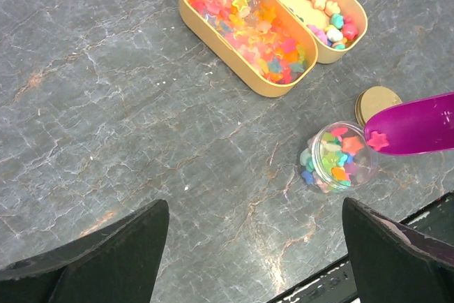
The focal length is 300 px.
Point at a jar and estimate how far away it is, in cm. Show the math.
Pixel: (338, 160)
Edge pixels: (319, 132), (353, 187)
Size in the image = sqrt((353 - 319)**2 + (187 - 132)**2) = 65 px
Actual size ~ 7.8 cm
Depth = focal length * actual size / size in the image = 300 * 7.8 / 65 = 36.0 cm
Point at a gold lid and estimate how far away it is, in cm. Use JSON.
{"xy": [377, 98], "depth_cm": 44.7}
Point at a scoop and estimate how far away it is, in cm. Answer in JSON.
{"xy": [447, 121], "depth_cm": 30.8}
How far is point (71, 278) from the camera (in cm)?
7.1
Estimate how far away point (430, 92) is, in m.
0.50
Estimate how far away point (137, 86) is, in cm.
35.6
